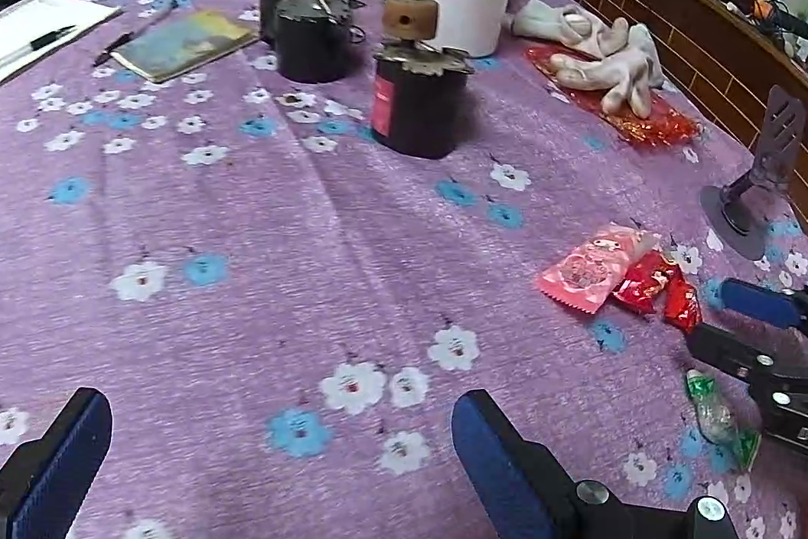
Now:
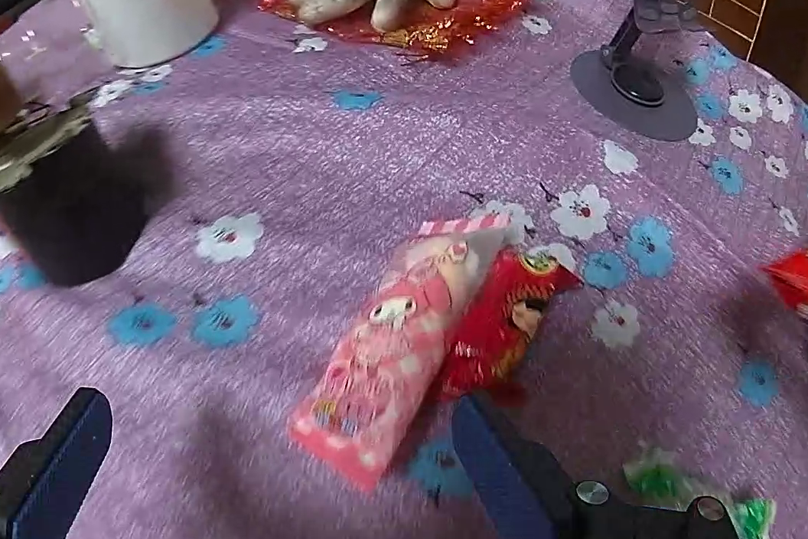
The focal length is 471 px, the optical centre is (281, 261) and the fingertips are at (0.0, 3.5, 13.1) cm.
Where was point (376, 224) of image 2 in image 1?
[588, 209]
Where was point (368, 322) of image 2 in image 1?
[592, 244]
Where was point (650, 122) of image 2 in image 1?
[736, 241]
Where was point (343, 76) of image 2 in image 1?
[586, 126]
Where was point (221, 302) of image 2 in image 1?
[502, 206]
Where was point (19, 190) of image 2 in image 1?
[428, 79]
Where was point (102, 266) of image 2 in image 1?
[433, 153]
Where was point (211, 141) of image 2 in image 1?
[503, 120]
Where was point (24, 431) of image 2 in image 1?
[360, 218]
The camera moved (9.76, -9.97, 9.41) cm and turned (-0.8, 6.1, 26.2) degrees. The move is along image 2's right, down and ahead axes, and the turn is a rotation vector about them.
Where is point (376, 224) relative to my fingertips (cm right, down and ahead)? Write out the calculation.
Match in image 1: (588, 209)
Lens distortion: too large to triangulate
Depth: about 17.7 cm
Right of the camera = (x - centre x) * depth / focal length = (376 - 281) * 17.7 / 471 = 3.6 cm
Down from the camera = (y - centre y) * depth / focal length = (224 - 261) * 17.7 / 471 = -1.4 cm
From the fingertips = (right, down, depth) - fingertips = (3.6, -1.4, 17.7) - (0.0, 3.5, 13.1) = (3.6, -4.9, 4.6) cm
Between the fingers? no
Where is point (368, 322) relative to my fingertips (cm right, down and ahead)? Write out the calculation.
Match in image 1: (592, 244)
Lens distortion: too large to triangulate
Depth: about 13.8 cm
Right of the camera = (x - centre x) * depth / focal length = (368 - 281) * 13.8 / 471 = 2.5 cm
Down from the camera = (y - centre y) * depth / focal length = (322 - 261) * 13.8 / 471 = 1.8 cm
From the fingertips = (right, down, depth) - fingertips = (2.5, 1.8, 13.8) - (0.0, 3.5, 13.1) = (2.5, -1.7, 0.7) cm
Between the fingers? maybe
